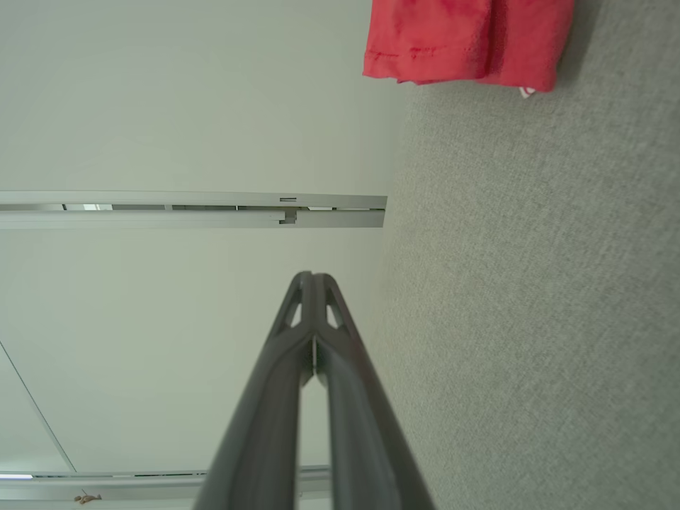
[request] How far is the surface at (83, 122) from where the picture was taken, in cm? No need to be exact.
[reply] 44 cm.
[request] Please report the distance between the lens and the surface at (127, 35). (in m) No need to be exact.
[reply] 0.42 m.
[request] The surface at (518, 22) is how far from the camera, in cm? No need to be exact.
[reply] 15 cm.
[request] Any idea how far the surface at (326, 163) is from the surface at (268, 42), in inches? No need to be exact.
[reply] 7 in.
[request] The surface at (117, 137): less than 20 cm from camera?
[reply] No.
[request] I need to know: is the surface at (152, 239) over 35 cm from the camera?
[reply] Yes.
